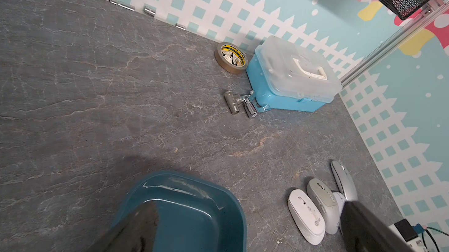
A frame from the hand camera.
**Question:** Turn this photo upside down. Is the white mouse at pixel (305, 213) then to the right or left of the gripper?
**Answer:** left

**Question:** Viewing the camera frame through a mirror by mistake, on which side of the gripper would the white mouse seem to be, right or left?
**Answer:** left

